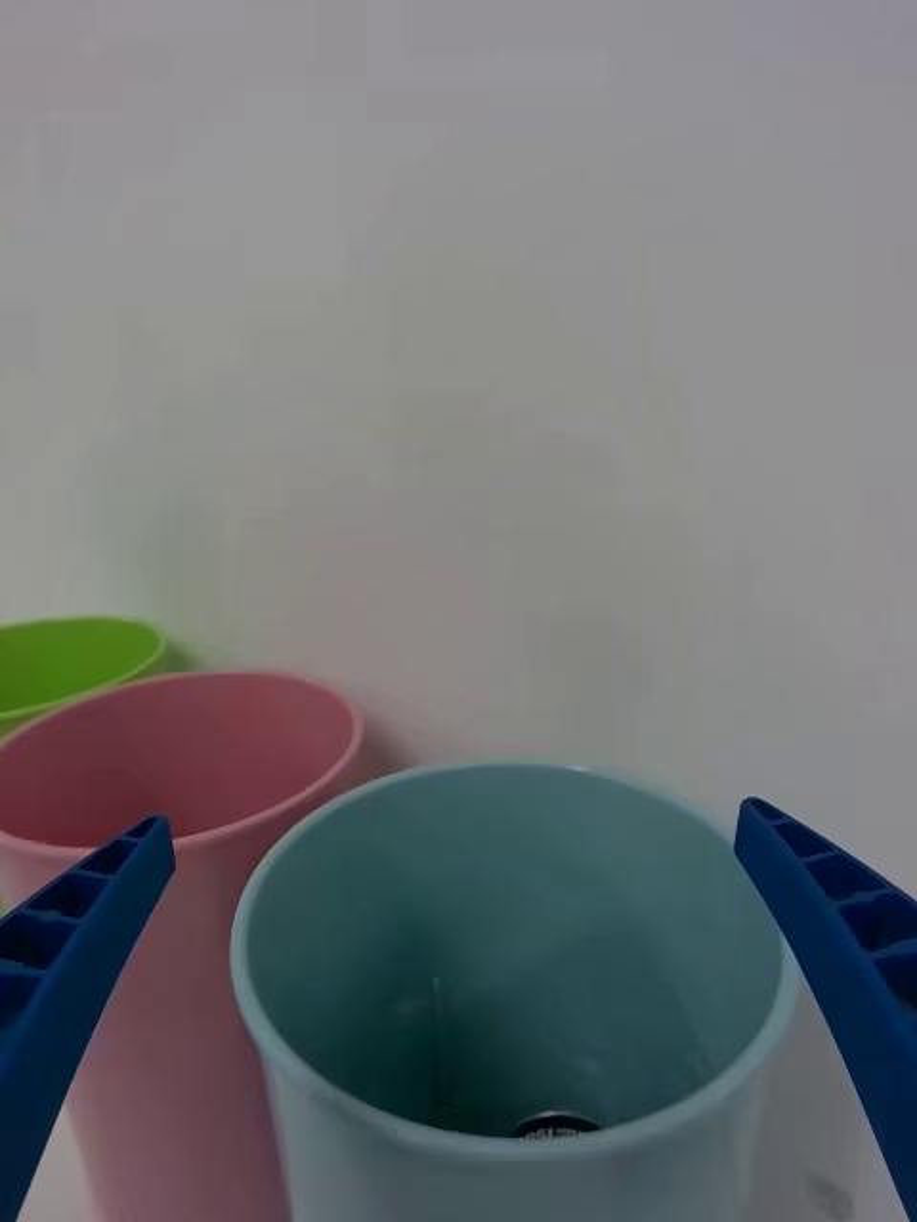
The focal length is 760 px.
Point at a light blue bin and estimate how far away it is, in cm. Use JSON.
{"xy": [381, 1125], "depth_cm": 16.0}
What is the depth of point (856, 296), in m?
0.220
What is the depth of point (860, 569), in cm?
23.8
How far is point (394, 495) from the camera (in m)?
0.347
